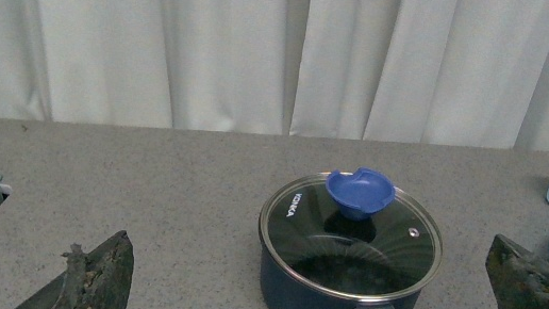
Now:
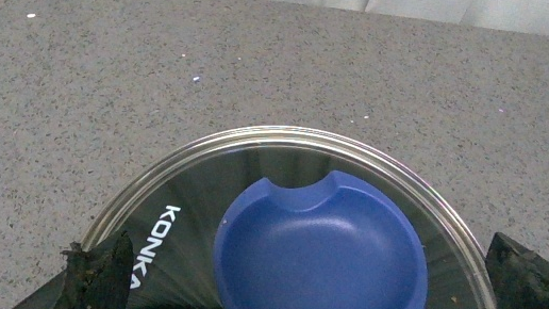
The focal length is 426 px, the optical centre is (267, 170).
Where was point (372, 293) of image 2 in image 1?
[378, 195]
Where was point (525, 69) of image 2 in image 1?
[461, 164]
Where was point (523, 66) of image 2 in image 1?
[460, 162]
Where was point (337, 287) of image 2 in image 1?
[367, 195]
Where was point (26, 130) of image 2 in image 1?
[191, 200]
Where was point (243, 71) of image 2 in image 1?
[299, 171]
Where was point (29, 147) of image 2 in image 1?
[195, 207]
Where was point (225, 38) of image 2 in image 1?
[285, 156]
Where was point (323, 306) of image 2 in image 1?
[363, 199]
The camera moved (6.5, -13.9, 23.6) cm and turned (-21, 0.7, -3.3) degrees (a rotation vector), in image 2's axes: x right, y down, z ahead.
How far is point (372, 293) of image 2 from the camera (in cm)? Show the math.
Same point in image 1: (378, 195)
Lens distortion: small
With the camera's turn undone = (378, 195) rotated by (21, -0.7, 3.3) degrees = (380, 41)
Shift in y = 41 - 293 = -252 px
Pixels from centre = 41 - 170 = -129 px
Depth = (focal length * move down - pixels from centre * move ahead) / shift = (426 * (-13.9) - (-129) * 23.6) / (-252) = (-5921.4 - (-3044.4)) / (-252) = -2877 / (-252) = 11.4 cm
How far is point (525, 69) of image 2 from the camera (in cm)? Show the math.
Same point in image 1: (461, 164)
Lens distortion: small
With the camera's turn undone = (461, 164) rotated by (21, -0.7, 3.3) degrees = (473, 13)
Shift in y = 13 - 69 = -56 px
Pixels from centre = 13 - 170 = -157 px
Depth = (focal length * move down - pixels from centre * move ahead) / shift = (426 * (-13.9) - (-157) * 23.6) / (-56) = (-5921.4 - (-3705.2)) / (-56) = -2216.2 / (-56) = 39.6 cm
